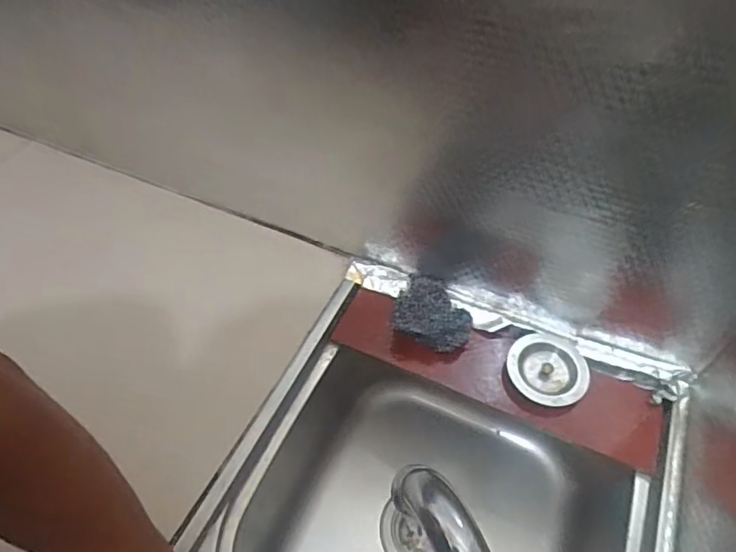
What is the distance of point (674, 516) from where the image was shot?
48.9 cm

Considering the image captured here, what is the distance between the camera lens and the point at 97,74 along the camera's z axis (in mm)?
683

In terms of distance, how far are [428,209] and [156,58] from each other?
36.4 cm

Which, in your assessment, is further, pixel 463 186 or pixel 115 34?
pixel 115 34

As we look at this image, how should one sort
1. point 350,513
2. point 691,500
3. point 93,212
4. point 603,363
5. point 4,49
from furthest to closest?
point 93,212
point 4,49
point 350,513
point 603,363
point 691,500

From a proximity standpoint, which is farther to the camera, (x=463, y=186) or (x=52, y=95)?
(x=52, y=95)

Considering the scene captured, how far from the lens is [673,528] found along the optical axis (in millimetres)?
484

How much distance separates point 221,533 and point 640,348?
477mm

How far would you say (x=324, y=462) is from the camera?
27.30 inches

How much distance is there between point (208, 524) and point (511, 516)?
0.39m

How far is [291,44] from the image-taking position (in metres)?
0.48

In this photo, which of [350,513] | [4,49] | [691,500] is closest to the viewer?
[691,500]

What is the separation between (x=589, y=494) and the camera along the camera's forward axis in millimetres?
670

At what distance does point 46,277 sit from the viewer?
97.1 cm

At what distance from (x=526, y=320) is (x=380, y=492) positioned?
299mm

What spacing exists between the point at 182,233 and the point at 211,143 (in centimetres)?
22.6

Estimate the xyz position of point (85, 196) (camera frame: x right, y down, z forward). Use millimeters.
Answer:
(-471, -132, 876)

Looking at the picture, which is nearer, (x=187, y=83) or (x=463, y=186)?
(x=463, y=186)

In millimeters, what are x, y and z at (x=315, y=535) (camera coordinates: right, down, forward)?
(-64, 314, 637)

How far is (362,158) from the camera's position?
0.55 meters

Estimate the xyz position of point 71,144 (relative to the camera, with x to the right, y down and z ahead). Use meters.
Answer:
(-0.470, -0.208, 0.834)

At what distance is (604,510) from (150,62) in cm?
77.6

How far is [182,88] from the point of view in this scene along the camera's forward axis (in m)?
0.62
